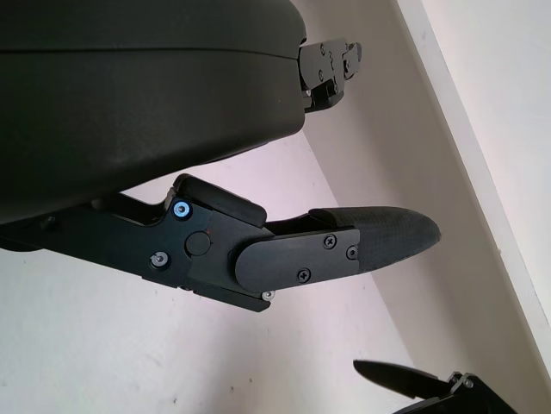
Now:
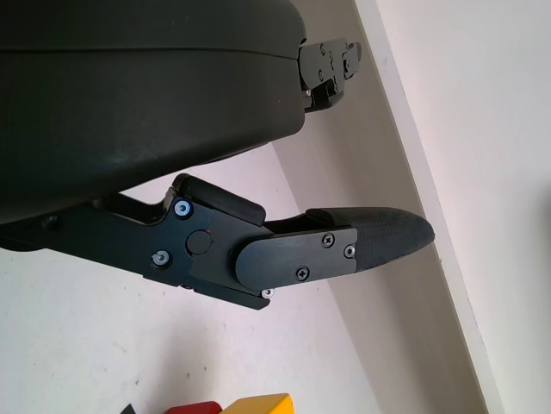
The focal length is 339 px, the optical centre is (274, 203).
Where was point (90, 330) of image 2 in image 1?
[119, 342]
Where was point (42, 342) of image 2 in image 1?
[64, 358]
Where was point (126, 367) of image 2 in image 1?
[161, 384]
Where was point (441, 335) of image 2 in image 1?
[503, 334]
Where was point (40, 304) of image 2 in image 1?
[59, 313]
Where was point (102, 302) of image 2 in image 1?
[131, 309]
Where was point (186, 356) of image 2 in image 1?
[228, 368]
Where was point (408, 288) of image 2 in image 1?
[462, 282]
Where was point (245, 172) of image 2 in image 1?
[277, 164]
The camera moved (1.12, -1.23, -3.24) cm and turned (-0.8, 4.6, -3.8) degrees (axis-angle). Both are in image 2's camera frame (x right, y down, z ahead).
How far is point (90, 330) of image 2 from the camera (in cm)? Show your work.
In image 1: (119, 342)
Lens distortion: small
Corrected for the turn = (119, 342) rotated by (0.8, -4.6, 3.8) degrees = (77, 330)
Disparity in x = 77 - 90 = -13 px
Pixels from centre = 77 - 274 = -197 px
Depth = (focal length · move right - pixels from centre · move ahead) / disparity = (339 · 1.12 - (-197) · (-3.24)) / (-13) = (379.68 - 638.28) / (-13) = -258.6 / (-13) = 19.9 cm
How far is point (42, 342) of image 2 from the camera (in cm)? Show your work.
In image 1: (64, 358)
Lens distortion: small
Corrected for the turn = (64, 358) rotated by (0.8, -4.6, 3.8) degrees = (15, 345)
Disparity in x = 15 - 42 = -27 px
Pixels from centre = 15 - 274 = -259 px
Depth = (focal length · move right - pixels from centre · move ahead) / disparity = (339 · 1.12 - (-259) · (-3.24)) / (-27) = (379.68 - 839.16) / (-27) = -459.48 / (-27) = 17.0 cm
